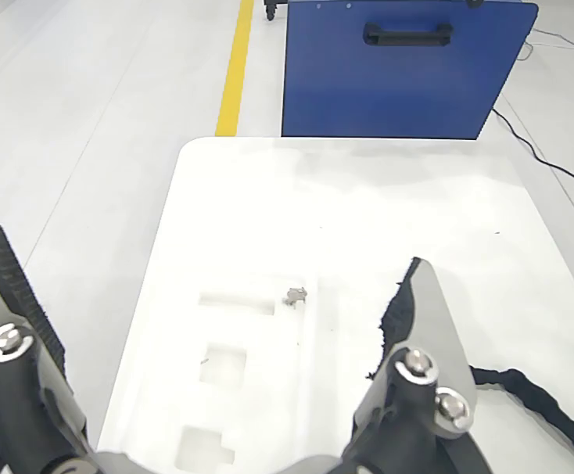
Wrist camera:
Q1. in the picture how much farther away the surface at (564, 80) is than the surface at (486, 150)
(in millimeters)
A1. 1406 millimetres.

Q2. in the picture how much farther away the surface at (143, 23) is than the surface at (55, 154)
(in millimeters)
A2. 873 millimetres.

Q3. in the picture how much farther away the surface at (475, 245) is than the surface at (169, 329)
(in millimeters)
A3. 159 millimetres.

